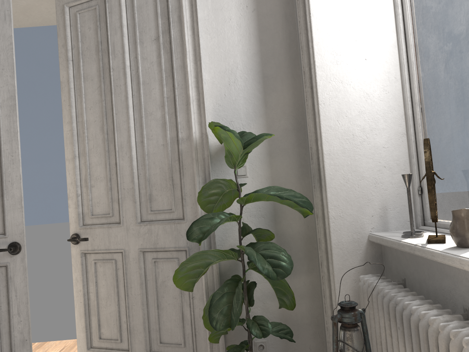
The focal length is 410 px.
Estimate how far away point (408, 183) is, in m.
1.933
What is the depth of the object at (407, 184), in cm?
186.3
